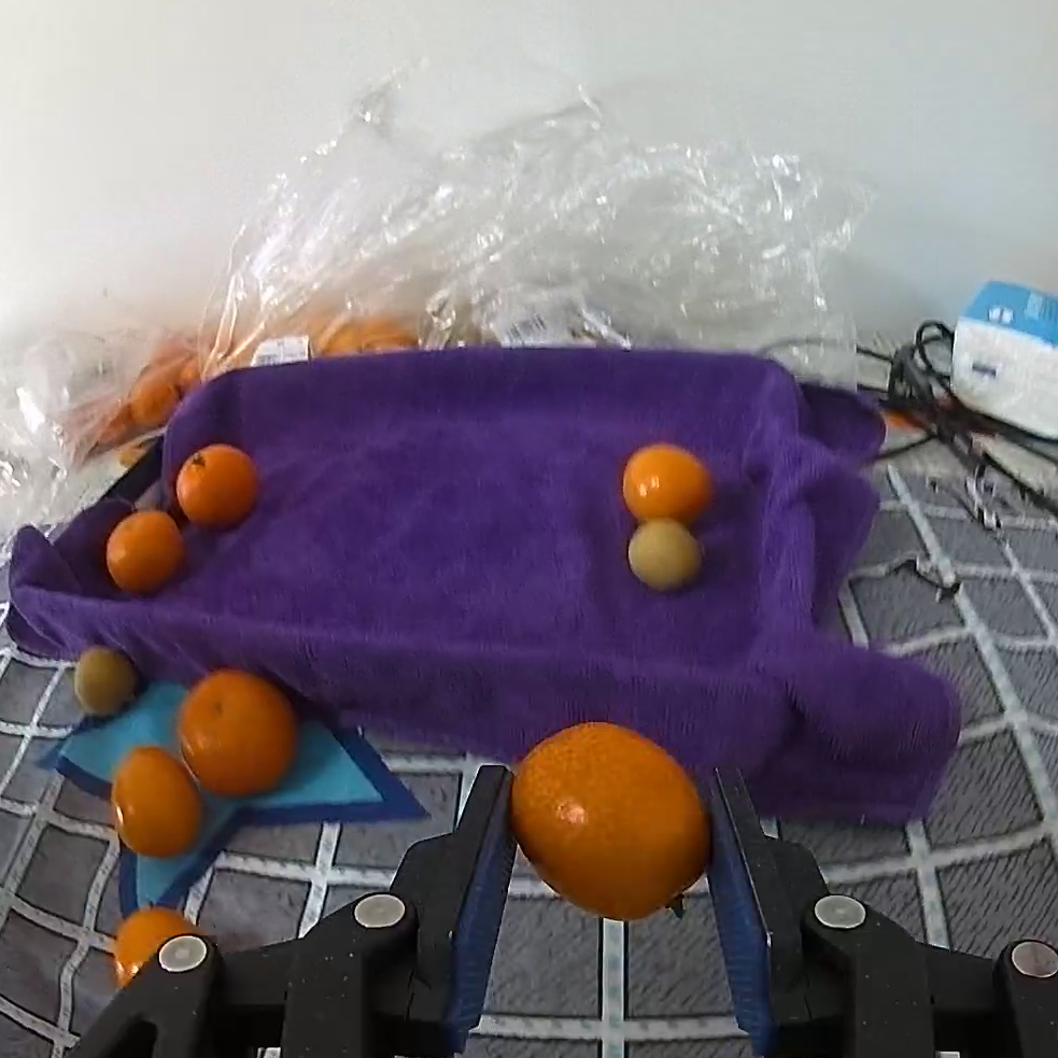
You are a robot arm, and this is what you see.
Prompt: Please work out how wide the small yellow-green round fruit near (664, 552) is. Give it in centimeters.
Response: ~2.6 cm

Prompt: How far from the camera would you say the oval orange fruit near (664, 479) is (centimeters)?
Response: ~24.4 cm

